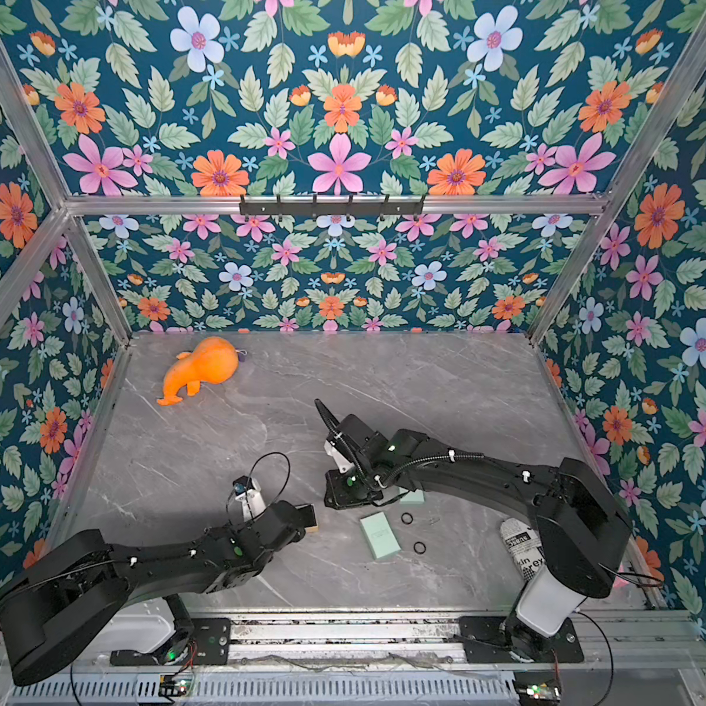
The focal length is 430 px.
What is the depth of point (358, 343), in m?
1.22
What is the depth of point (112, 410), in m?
1.09
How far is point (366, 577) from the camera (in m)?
0.82
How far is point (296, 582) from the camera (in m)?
0.82
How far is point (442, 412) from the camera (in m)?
1.07
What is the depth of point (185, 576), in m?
0.54
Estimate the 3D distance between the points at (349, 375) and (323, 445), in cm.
21.6
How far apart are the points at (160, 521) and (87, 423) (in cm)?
36.9
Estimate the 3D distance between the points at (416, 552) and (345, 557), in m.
0.14
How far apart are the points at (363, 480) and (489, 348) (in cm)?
68.6
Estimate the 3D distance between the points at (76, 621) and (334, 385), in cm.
78.3
